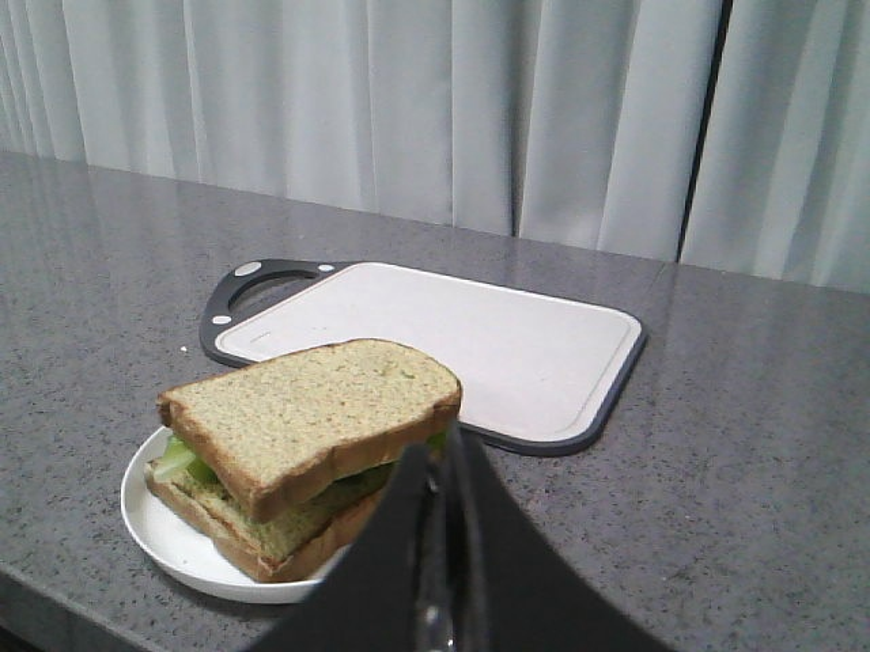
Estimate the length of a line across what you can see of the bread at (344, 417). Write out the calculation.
Physical size ~ 13.7 cm
Edges: (203, 459), (460, 384)
Apparent size = sqrt((460 - 203)**2 + (459 - 384)**2) = 268 px
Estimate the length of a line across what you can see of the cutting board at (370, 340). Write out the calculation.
Physical size ~ 35.3 cm
Edges: (205, 308), (618, 390)
Apparent size = sqrt((618 - 205)**2 + (390 - 308)**2) = 421 px
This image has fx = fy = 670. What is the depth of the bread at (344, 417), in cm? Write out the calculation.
Distance from the camera = focal length * physical size / apparent size = 670 * 13.7 / 268 = 34.2 cm
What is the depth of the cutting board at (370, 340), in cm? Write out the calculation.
Distance from the camera = focal length * physical size / apparent size = 670 * 35.3 / 421 = 56.2 cm
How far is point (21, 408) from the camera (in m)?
0.453
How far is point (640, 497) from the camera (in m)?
0.382
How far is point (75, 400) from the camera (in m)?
0.463
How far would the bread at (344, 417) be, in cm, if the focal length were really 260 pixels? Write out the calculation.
Distance from the camera = focal length * physical size / apparent size = 260 * 13.7 / 268 = 13.3 cm
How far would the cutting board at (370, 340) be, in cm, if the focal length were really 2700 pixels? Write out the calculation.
Distance from the camera = focal length * physical size / apparent size = 2700 * 35.3 / 421 = 226.4 cm
